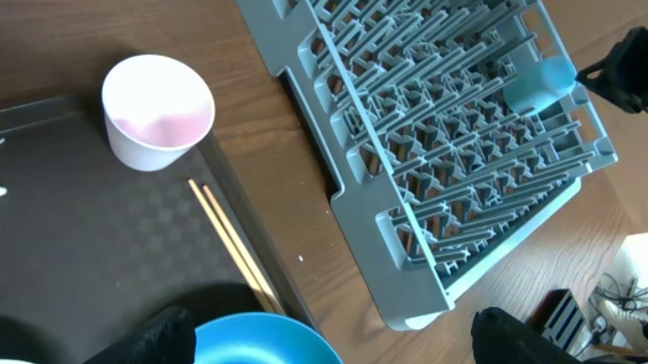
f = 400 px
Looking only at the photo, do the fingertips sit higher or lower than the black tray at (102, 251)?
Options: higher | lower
lower
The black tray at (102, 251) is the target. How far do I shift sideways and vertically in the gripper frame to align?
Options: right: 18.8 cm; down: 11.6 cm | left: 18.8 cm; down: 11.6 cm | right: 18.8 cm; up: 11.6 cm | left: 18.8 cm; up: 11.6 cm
left: 18.8 cm; down: 11.6 cm
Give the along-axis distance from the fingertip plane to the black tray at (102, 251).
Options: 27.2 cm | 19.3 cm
19.3 cm
